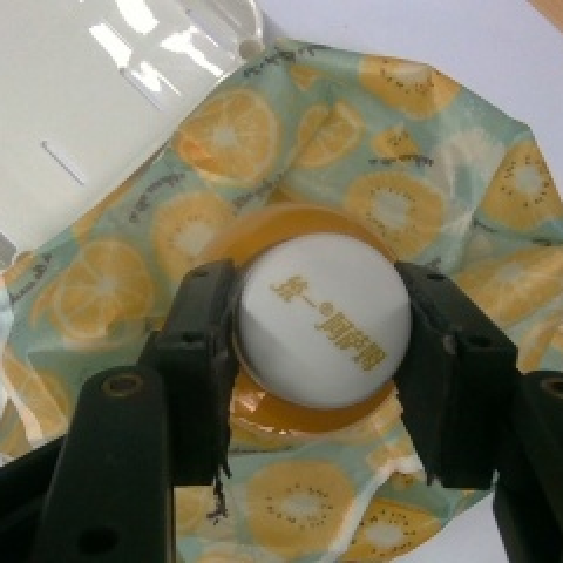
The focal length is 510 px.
Operator: if the fingers only open to 6 cm, is the white cap at (322, 317) too wide for them?
Robot: no
Operator: In this photo, which way must the white cap at (322, 317) travel vertically to reach the cloth at (348, 132): up or down?
Robot: up
Operator: Thinking about the white cap at (322, 317), would the cloth at (348, 132) need to go farther away from the camera or closer to the camera to end up in the same spot?
Robot: closer
